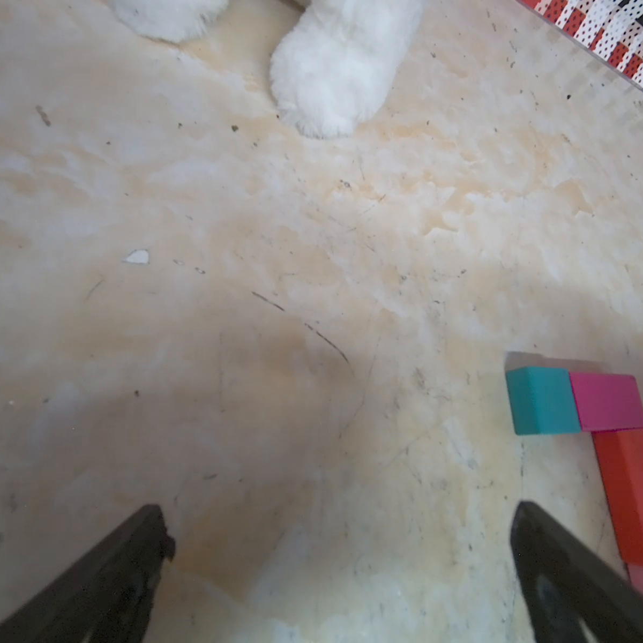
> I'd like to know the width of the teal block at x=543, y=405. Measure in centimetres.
about 3.2 cm
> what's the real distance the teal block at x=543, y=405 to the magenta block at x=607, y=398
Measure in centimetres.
about 5.2 cm
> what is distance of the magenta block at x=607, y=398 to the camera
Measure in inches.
about 7.6 in
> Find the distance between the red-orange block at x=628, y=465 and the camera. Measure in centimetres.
about 18.7 cm
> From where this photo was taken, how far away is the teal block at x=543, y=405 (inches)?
about 6.8 in
